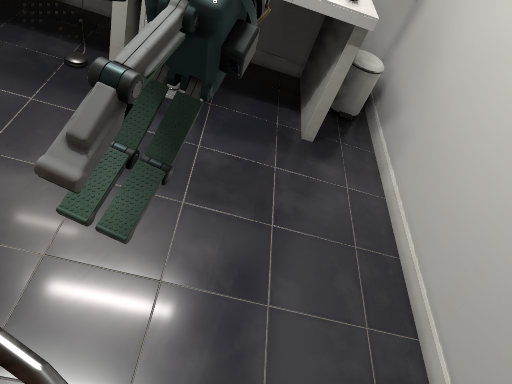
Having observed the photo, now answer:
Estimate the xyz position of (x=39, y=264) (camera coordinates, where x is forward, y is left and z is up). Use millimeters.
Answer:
(1370, 723, -242)

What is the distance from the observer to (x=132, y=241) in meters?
1.541

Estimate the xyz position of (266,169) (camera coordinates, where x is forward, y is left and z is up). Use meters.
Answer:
(2.078, -0.053, 0.114)

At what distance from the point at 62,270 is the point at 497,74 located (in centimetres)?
176.4

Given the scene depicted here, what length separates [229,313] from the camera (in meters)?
1.453

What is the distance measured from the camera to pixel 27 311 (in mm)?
1254

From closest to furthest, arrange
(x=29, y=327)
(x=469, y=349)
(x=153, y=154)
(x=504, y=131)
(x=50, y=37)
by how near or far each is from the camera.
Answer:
(x=153, y=154) < (x=29, y=327) < (x=469, y=349) < (x=504, y=131) < (x=50, y=37)

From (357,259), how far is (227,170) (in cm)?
73.2

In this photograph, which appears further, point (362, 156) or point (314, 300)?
point (362, 156)

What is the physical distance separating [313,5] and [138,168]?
171.2cm

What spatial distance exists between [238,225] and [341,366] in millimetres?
679

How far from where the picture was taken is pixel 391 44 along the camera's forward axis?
2.705 meters

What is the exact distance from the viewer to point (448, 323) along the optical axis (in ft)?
4.926

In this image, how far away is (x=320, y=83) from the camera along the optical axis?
7.446 feet

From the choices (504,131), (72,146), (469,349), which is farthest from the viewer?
(504,131)

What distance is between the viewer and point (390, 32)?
265.2 cm

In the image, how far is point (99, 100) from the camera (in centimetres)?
24.4

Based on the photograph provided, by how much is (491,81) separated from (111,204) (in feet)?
5.667

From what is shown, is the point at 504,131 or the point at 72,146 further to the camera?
the point at 504,131

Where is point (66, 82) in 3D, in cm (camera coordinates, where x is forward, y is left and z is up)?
(208.5, 96.3, 55.7)

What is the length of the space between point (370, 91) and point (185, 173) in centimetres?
138.6

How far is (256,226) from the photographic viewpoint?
5.850ft

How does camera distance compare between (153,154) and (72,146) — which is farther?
(153,154)
